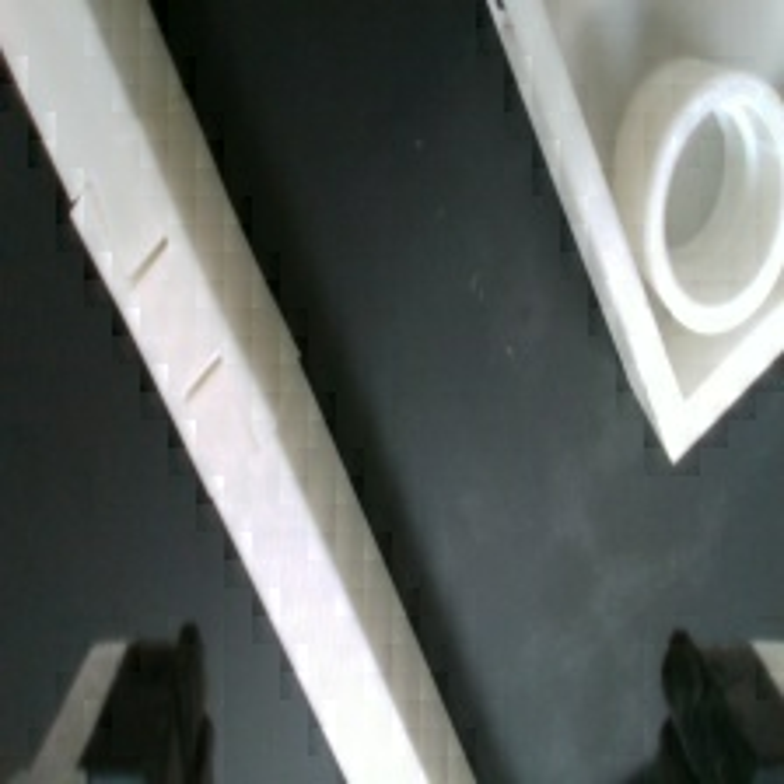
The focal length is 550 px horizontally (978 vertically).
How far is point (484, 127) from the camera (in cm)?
14.9
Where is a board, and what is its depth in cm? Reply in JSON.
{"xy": [264, 428], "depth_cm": 13.8}
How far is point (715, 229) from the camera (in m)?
0.139
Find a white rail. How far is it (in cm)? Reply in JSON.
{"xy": [218, 404], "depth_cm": 13.6}
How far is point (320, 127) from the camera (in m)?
0.150
